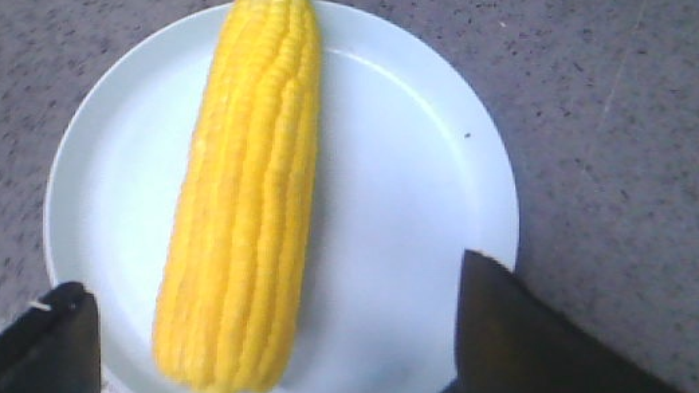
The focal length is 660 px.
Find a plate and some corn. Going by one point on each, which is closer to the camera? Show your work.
Plate: at (413, 168), depth ≈ 27.1 cm
Corn: at (232, 281), depth ≈ 21.8 cm
Comparison: 21.8 < 27.1
Closer to the camera: corn
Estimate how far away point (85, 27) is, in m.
0.31
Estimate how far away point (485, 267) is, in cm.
11.2
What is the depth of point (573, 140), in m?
0.28
